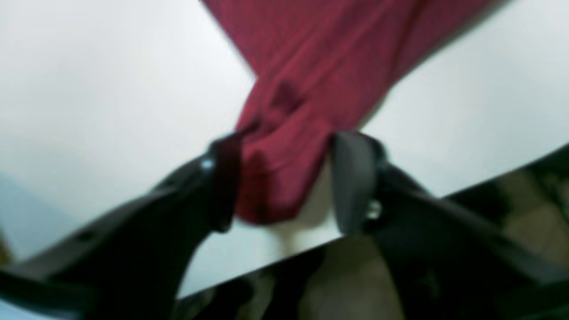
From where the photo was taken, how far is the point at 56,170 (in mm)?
182

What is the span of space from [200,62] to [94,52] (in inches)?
3.06

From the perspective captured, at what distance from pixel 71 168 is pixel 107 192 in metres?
0.035

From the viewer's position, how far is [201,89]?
0.147 metres

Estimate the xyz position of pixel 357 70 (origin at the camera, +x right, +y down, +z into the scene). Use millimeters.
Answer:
(35, -47, 125)

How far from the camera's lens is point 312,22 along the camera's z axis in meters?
0.126

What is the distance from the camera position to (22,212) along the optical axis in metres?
0.199

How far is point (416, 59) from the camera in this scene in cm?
12.0

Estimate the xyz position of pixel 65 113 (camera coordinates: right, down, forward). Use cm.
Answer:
(-16.1, -3.5, 17.1)

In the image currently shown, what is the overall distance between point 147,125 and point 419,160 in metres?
0.168

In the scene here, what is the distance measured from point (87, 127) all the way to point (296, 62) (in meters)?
0.155

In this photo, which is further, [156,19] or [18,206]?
[18,206]

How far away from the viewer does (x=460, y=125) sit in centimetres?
12.3

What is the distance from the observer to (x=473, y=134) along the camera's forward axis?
12.3 cm

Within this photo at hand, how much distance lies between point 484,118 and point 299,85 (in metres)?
0.095

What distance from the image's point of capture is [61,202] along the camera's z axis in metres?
0.188

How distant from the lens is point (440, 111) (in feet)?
0.406

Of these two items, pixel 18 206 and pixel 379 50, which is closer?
pixel 379 50

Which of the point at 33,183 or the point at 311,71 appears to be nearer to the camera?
the point at 311,71

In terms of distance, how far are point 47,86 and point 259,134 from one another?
16.6 cm

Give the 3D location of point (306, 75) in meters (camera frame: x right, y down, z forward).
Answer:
(0.009, -0.046, 0.128)
